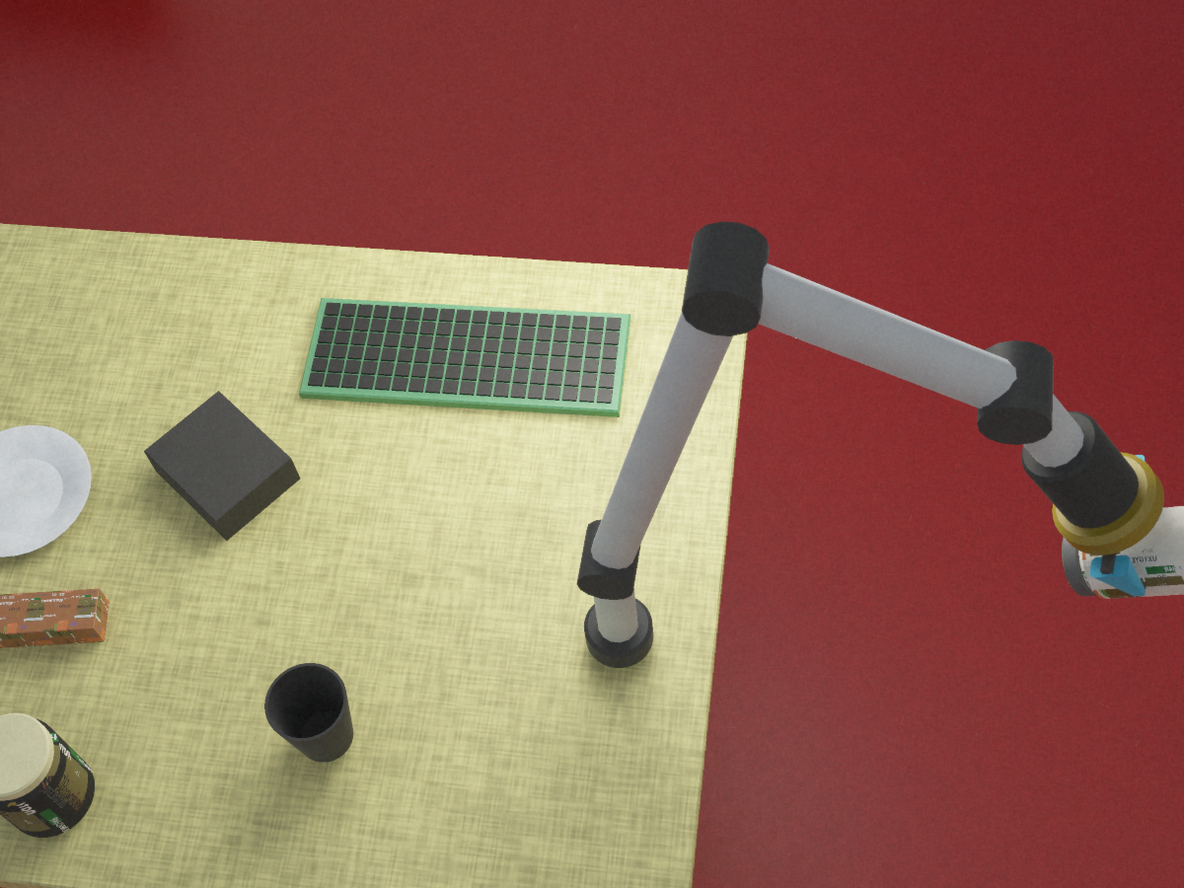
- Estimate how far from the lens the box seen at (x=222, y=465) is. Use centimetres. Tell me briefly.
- It's 173 cm away.
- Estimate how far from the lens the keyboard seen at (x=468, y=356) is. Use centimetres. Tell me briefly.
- It's 181 cm away.
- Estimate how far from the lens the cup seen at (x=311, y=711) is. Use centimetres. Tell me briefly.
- It's 162 cm away.
